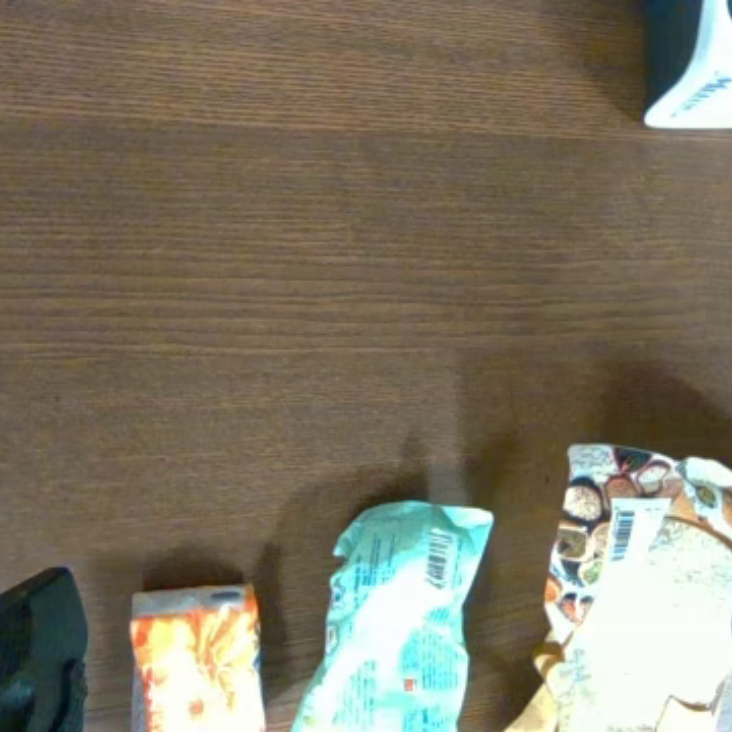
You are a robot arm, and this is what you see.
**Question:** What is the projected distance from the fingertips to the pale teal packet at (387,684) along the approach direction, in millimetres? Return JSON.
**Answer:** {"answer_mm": 126}

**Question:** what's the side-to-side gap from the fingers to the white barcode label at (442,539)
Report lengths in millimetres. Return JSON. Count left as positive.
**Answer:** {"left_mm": -12}

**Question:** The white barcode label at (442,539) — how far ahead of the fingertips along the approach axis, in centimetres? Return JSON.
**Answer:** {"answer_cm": 15.7}

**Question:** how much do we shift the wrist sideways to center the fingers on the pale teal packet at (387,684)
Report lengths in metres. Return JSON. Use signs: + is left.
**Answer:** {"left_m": 0.012}

